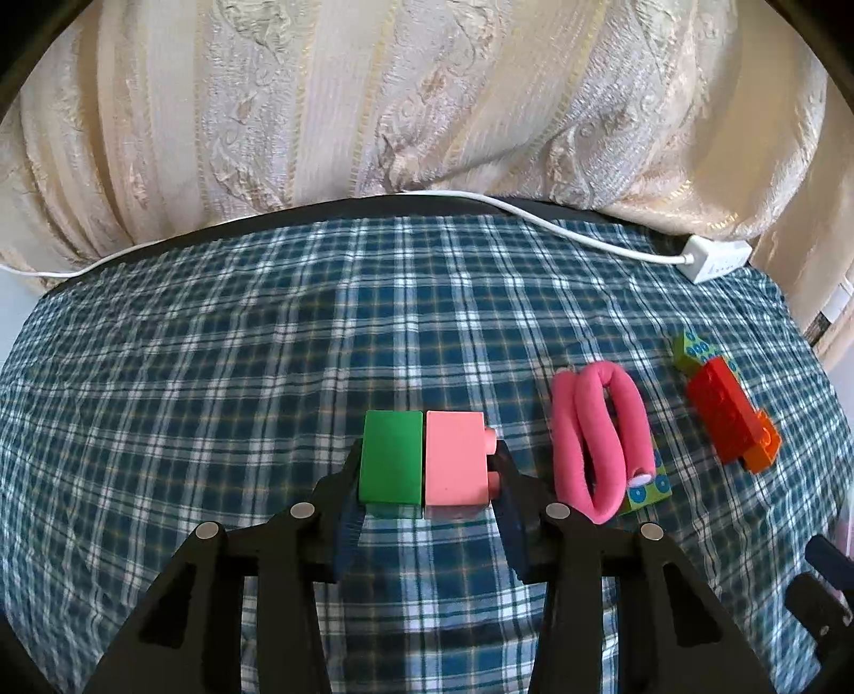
What's the grasp width for the pink brick at (457, 459), in centimeters? Roughly is fine.
2 centimeters

How distant is the checked cloth at (214, 374) from the green brick at (390, 459), in centimeters? Roughly is fine.
14 centimeters

Identify whichever of the checked cloth and the green brick at (390, 459) lies farther from the camera.
The checked cloth

What's the camera's distance to the pink brick at (457, 459), in centimeters? Roughly is fine.
10 centimeters

